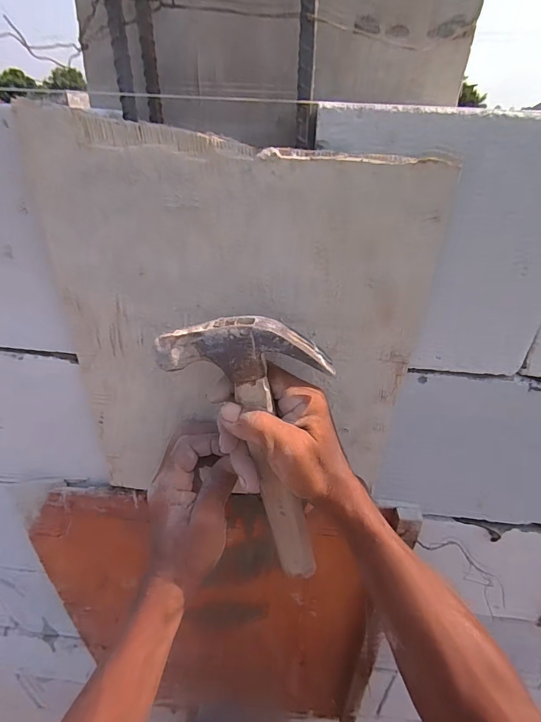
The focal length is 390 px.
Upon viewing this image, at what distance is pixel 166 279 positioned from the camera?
31.8cm

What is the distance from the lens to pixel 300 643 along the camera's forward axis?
62.9cm

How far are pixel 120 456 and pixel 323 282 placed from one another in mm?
289

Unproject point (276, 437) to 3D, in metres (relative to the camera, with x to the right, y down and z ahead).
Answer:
(0.004, 0.057, 0.293)

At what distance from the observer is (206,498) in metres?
0.35

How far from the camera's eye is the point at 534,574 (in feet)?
1.71

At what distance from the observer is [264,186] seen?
0.904 ft

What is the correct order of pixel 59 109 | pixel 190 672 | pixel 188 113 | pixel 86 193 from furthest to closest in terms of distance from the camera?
pixel 190 672, pixel 188 113, pixel 86 193, pixel 59 109

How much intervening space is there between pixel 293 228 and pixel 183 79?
6.10 inches

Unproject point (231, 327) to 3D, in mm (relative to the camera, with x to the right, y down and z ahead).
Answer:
(-28, -24, 283)

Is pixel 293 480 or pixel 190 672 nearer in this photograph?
pixel 293 480

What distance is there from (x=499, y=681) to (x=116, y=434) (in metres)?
0.38

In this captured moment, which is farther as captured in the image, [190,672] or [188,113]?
[190,672]

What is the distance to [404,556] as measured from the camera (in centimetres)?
30.8

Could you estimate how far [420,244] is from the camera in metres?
0.29

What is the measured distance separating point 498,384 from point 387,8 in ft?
1.02

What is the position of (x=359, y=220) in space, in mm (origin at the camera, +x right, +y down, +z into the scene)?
(65, -102, 285)

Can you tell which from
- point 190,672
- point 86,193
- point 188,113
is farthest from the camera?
point 190,672

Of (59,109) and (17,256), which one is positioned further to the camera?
(17,256)

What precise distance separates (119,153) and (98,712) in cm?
40.7

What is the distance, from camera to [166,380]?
14.76 inches

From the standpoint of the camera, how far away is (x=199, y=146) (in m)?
0.27

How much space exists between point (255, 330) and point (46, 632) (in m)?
0.76
